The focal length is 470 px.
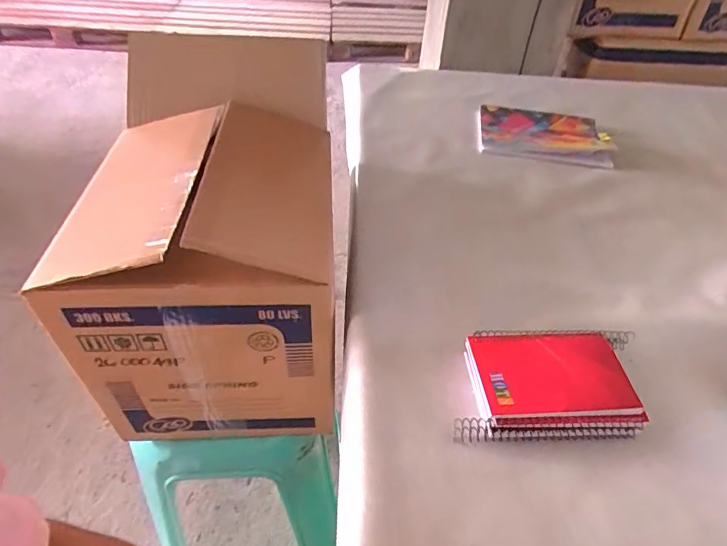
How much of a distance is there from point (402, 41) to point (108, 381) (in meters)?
2.478

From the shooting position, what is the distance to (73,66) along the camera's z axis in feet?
6.794

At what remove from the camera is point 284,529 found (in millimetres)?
1051

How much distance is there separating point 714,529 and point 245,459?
20.23 inches

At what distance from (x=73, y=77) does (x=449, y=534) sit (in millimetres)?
2431

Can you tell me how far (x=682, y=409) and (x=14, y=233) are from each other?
5.808ft

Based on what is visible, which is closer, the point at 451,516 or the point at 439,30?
the point at 451,516

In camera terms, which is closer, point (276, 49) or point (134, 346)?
point (134, 346)

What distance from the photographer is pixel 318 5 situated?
7.464 feet

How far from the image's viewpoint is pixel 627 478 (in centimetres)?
37.3

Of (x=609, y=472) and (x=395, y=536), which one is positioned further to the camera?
(x=609, y=472)

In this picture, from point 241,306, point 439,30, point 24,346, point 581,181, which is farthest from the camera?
point 24,346

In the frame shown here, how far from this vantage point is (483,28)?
0.919 metres

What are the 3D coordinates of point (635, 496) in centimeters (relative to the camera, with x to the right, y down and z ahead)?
(21.1, 17.3, 36.4)

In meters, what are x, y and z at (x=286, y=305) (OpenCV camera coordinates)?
(-0.074, 0.031, 0.451)

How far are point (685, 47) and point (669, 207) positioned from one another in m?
0.622

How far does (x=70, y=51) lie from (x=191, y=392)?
7.326 feet

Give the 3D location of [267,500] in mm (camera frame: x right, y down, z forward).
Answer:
(-218, 517, 1066)

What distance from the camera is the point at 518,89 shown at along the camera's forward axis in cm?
85.7

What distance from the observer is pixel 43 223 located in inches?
59.62

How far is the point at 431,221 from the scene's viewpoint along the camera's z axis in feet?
1.932

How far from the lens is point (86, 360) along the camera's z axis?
484 millimetres

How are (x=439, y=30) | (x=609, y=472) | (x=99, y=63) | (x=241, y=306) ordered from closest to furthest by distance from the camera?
(x=609, y=472) → (x=241, y=306) → (x=439, y=30) → (x=99, y=63)
